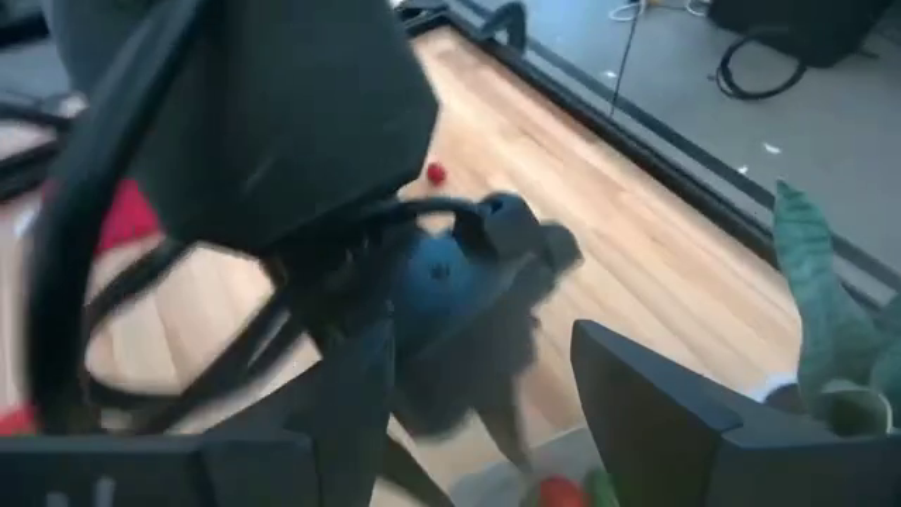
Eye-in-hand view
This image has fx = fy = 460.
Input: How far should the hand move laterally to line up with the potted plant?
1: right by 191mm
2: left by 191mm
Output: 1
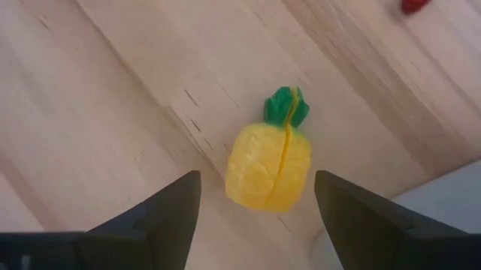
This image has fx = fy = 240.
Input: How far should the hand move laterally to line up with the yellow toy pineapple? A rough figure will do.
Output: Right by 6mm.
